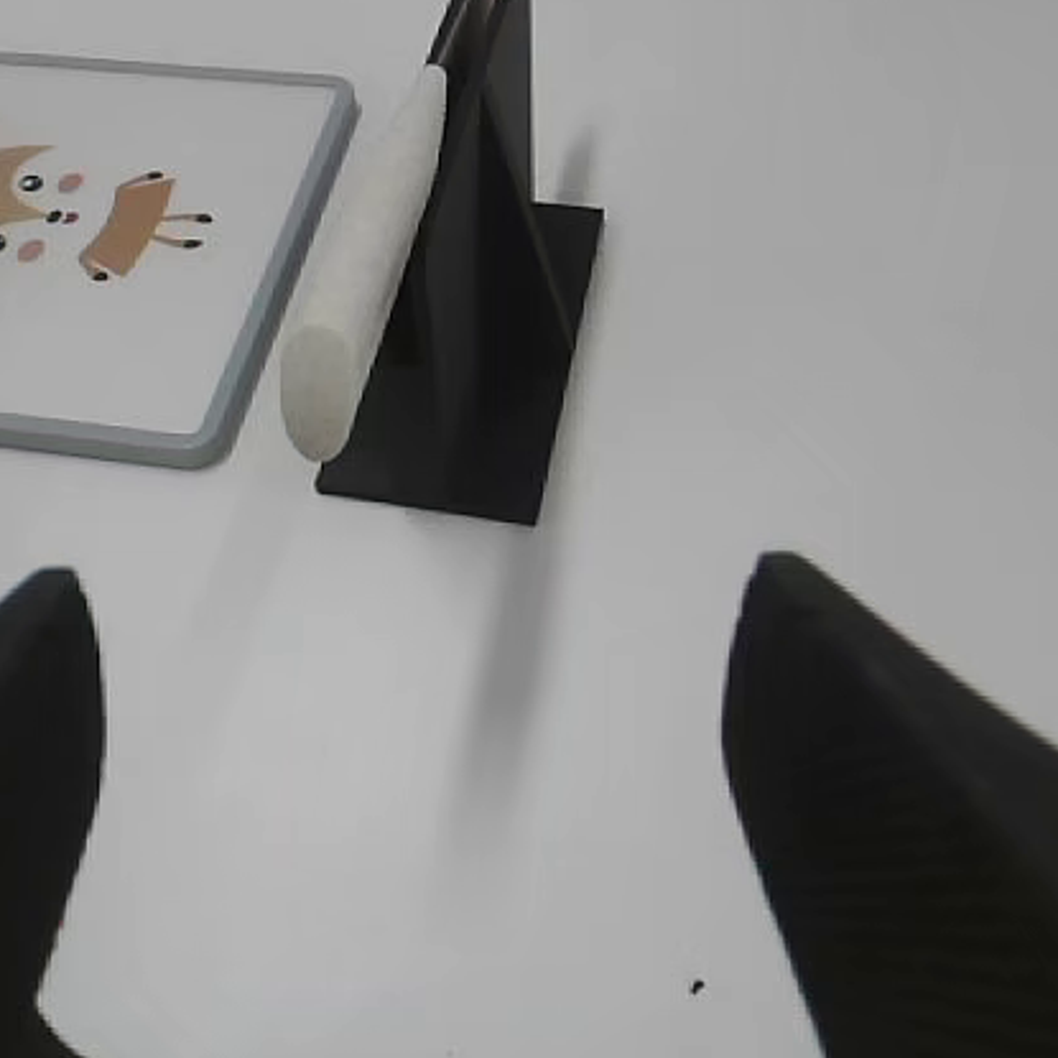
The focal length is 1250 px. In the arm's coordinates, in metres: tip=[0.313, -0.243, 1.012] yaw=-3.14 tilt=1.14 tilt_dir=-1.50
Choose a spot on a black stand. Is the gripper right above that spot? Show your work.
Black stand: at (490, 347)
Where the gripper would land: below the image
Offset right in the image ≈ 0.000 m
Offset up in the image ≈ 0.242 m
Image right, in the arm's axes = (cos(yaw), sin(yaw)) = (cos(-3.14), sin(-3.14)) = (-1.000, -0.002)
Image up, in the arm's axes = (-sin(yaw), cos(yaw)) = (0.002, -1.000)
Move = offset right × image right + offset up × image up = 0.000 × (-1.000, -0.002) + 0.242 × (0.002, -1.000) = (0.000, -0.242) m
New position = tip + move = (0.313, -0.243) + (0.000, -0.242) = (0.313, -0.485) m
Length of the move = √(0.000² + (-0.242)²) = 0.242 m
Lined up (within 0.02 m)? 0.242 ≥ 0.02, so no
